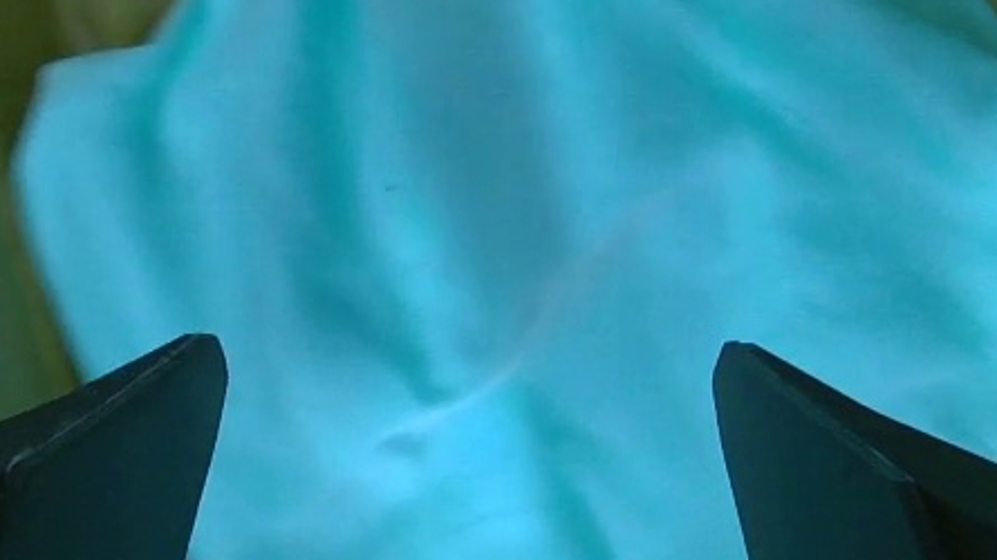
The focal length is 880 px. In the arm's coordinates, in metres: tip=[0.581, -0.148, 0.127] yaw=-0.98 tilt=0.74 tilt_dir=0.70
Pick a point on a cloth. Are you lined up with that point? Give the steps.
Cloth: pixel (588, 90)
Going straight down, the gripper lands at: (490, 297)
Error right in the picture ~ 0.021 m
Error up in the picture ~ 0.047 m
Picture right, in the arm's axes = (cos(yaw), sin(yaw)) = (cos(-0.98), sin(-0.98)) = (0.557, -0.830)
Picture up, in the arm's axes = (-sin(yaw), cos(yaw)) = (0.830, 0.557)
Move = error right * picture right + error up * picture up = 0.021 * (0.557, -0.830) + 0.047 * (0.830, 0.557) = (0.051, 0.009) m
New position = tip + move = (0.581, -0.148) + (0.051, 0.009) = (0.632, -0.139) m
Length of the move = sqrt(0.051**2 + 0.009**2) = 0.052 m
Lined up (within 0.02 m)? 0.052 >= 0.02, so no
